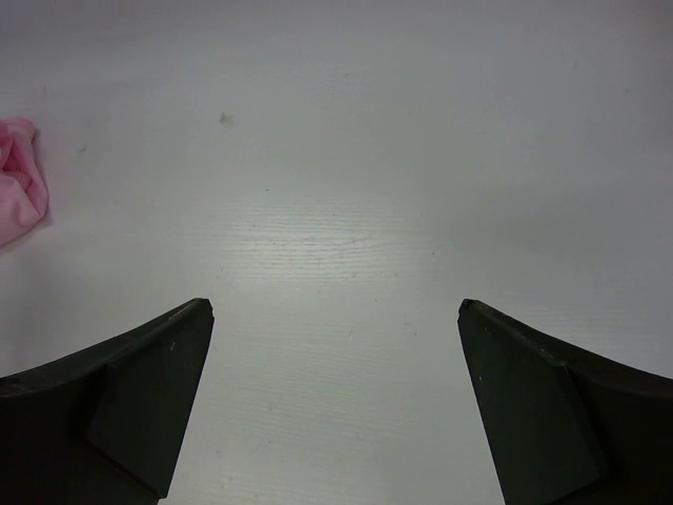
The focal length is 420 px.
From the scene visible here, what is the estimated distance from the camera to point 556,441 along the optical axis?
0.272 feet

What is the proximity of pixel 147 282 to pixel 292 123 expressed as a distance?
221mm

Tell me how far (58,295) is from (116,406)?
44.5 centimetres

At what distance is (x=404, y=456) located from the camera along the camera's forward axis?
315mm

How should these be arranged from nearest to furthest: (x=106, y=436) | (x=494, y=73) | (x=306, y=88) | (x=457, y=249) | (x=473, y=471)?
(x=106, y=436)
(x=473, y=471)
(x=457, y=249)
(x=494, y=73)
(x=306, y=88)

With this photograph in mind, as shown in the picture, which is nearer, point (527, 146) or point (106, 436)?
point (106, 436)

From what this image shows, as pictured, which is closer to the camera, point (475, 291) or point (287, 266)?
point (475, 291)

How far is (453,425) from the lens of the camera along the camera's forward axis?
31.1cm

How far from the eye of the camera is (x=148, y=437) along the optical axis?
3.98 inches

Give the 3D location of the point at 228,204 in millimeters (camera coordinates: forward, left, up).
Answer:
(422, 106, 47)

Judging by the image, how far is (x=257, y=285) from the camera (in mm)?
388

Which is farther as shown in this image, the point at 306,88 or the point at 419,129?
the point at 306,88

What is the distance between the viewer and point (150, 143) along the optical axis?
474mm

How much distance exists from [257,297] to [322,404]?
0.370ft

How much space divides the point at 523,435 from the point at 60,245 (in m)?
0.518

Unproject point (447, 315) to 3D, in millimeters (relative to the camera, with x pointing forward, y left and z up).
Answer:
(334, -93, -52)

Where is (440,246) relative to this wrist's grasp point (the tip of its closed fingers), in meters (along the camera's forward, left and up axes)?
(0.202, -0.091, 0.024)

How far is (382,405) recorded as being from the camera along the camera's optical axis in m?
0.329

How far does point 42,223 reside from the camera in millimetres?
487

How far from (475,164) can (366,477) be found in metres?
0.273

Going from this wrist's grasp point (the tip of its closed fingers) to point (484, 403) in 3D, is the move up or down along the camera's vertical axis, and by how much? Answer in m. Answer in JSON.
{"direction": "down", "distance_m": 0.025}

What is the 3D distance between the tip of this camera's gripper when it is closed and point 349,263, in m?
0.221

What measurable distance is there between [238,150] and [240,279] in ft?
0.458

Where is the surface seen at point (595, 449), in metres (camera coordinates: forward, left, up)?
(0.071, -0.045, -0.034)

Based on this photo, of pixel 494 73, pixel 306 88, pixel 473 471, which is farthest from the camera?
pixel 306 88

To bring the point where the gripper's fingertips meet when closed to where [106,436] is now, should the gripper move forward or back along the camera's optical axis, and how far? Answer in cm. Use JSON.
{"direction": "back", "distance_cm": 6.6}

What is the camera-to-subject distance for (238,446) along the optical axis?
1.150ft
